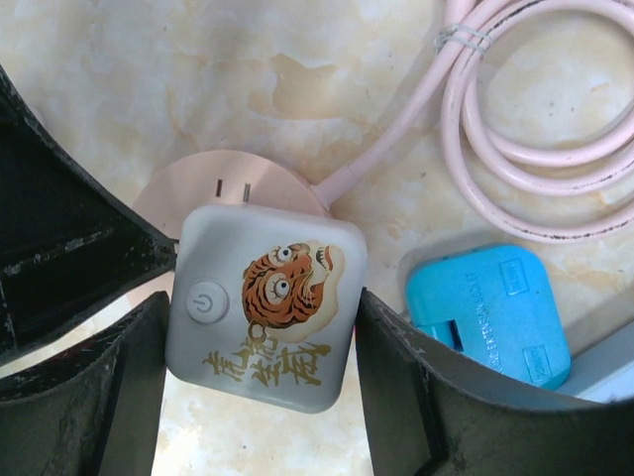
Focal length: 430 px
Placing cropped thumbnails of the blue plug near [490, 312] and the round pink socket near [198, 188] side by side in their original left-to-right order, which would be at the right end, the blue plug near [490, 312] or the round pink socket near [198, 188]? The blue plug
With the photo rotated by one half turn, is the blue plug near [490, 312] to the right or left of the round pink socket near [198, 188]? Left
Going from the bottom of the image toward the top, which do you get to later: the round pink socket near [198, 188] or the blue plug near [490, 312]? The round pink socket
